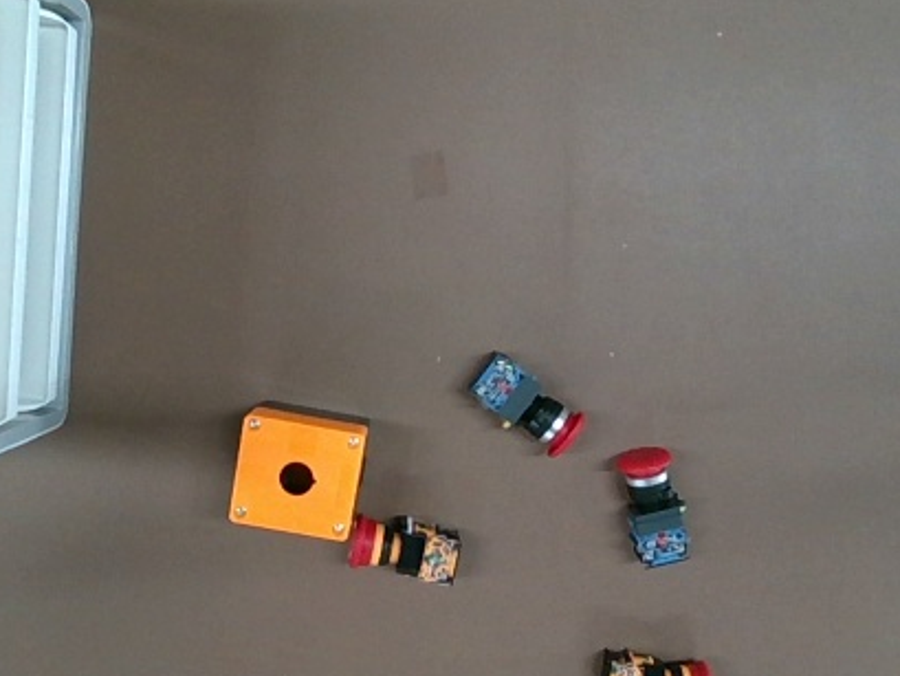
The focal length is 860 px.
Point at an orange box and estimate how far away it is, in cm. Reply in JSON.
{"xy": [300, 461], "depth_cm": 54.3}
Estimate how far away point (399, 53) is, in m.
0.56
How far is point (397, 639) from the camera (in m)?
0.62
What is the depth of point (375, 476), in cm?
60.4
